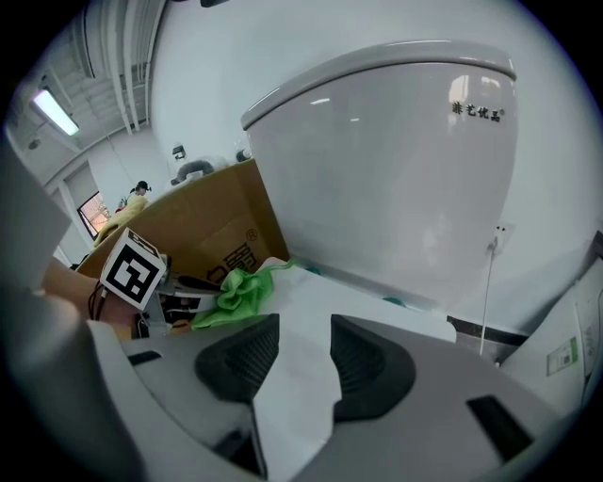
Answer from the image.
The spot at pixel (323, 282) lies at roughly 9 in from the camera.
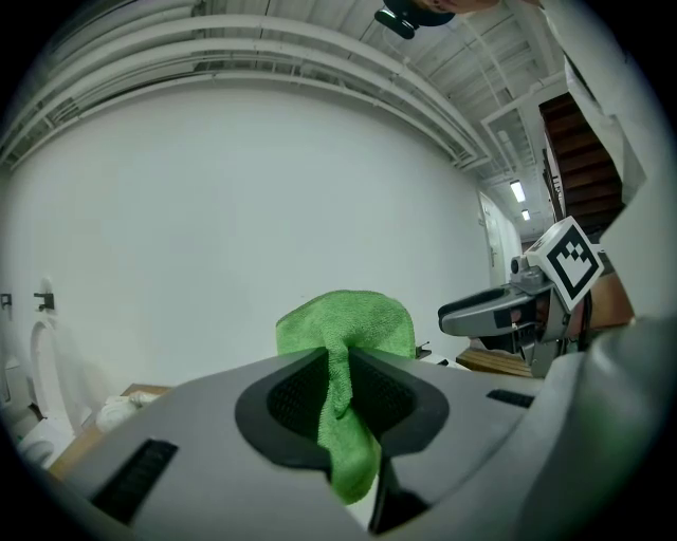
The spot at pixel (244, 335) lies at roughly 25 in from the camera.
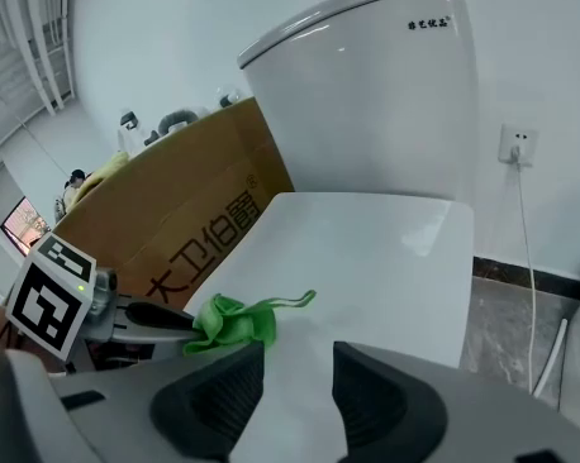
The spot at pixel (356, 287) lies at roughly 8 in from the camera.
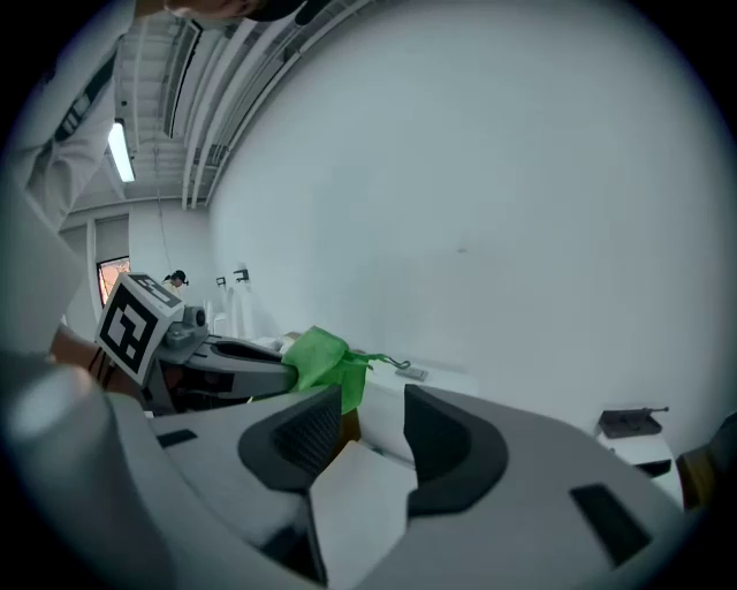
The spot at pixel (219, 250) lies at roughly 81 in from the camera.
